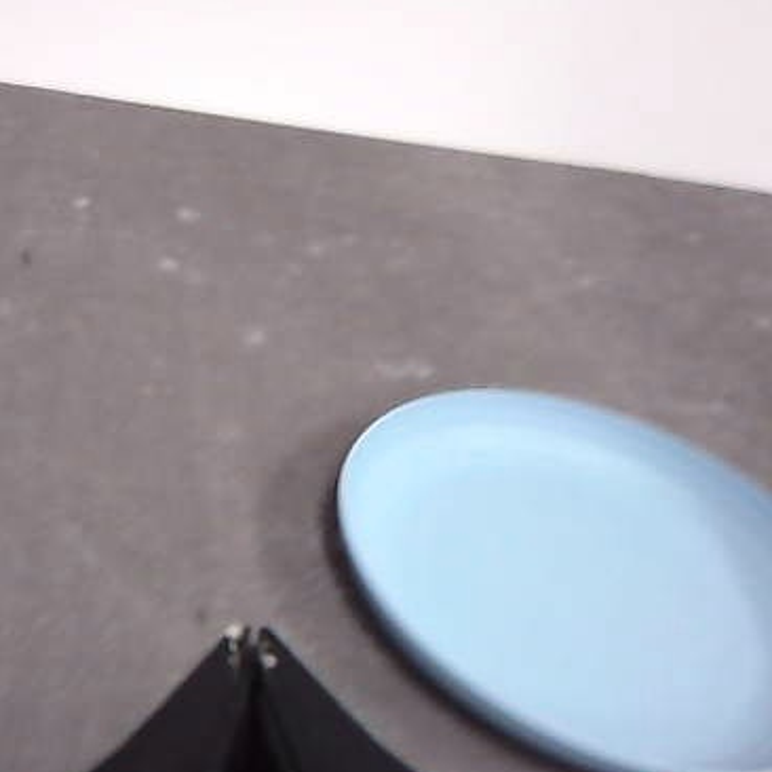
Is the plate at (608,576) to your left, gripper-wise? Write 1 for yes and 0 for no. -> 0
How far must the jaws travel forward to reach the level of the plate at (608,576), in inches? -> About 9.0in.
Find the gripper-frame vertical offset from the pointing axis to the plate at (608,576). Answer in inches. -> 4.0in down.
